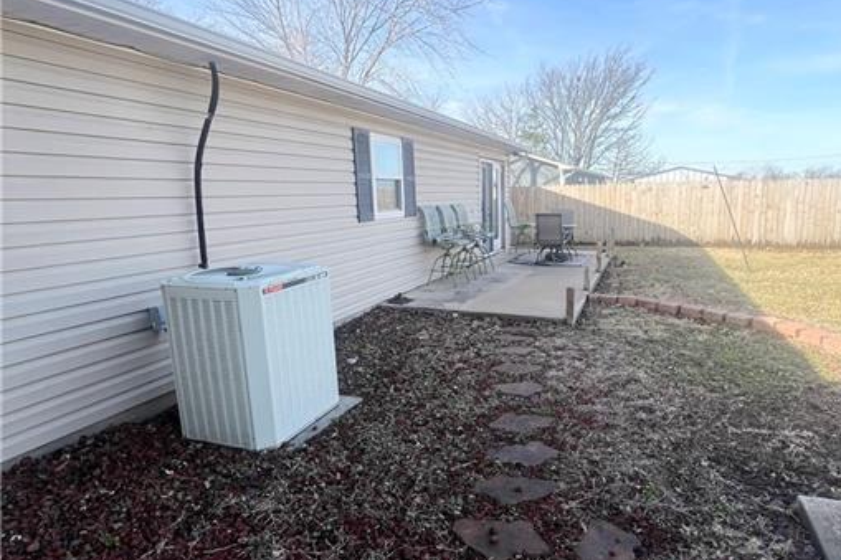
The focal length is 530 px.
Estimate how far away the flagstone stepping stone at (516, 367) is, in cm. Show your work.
Edges: (494, 366), (539, 370)
True size: about 34.6 cm
Size in the image = sqrt((539 - 494)^2 + (370 - 366)^2) = 45 px
Depth = focal length * true size / size in the image = 530 * 34.6 / 45 = 407.5 cm
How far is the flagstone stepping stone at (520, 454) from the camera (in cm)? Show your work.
Edges: (491, 458), (557, 453)
True size: about 34.6 cm
Size in the image = sqrt((557 - 491)^2 + (458 - 453)^2) = 66 px
Depth = focal length * true size / size in the image = 530 * 34.6 / 66 = 277.8 cm
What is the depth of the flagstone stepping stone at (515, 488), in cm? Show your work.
Edges: (476, 490), (554, 490)
True size: about 36.1 cm
Size in the image = 554 - 476 = 78 px
Depth = focal length * true size / size in the image = 530 * 36.1 / 78 = 245.3 cm
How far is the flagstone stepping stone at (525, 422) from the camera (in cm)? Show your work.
Edges: (492, 422), (549, 426)
True size: about 34.1 cm
Size in the image = sqrt((549 - 492)^2 + (426 - 422)^2) = 57 px
Depth = focal length * true size / size in the image = 530 * 34.1 / 57 = 317.1 cm
